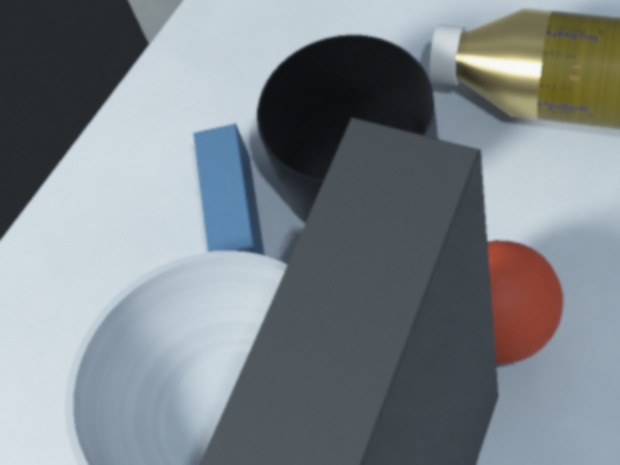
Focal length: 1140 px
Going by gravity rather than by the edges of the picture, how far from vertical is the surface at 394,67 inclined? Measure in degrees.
0
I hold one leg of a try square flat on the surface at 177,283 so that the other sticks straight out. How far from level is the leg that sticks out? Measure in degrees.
21
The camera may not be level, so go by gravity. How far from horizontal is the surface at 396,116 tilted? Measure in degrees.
0
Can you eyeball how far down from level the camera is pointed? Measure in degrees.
60
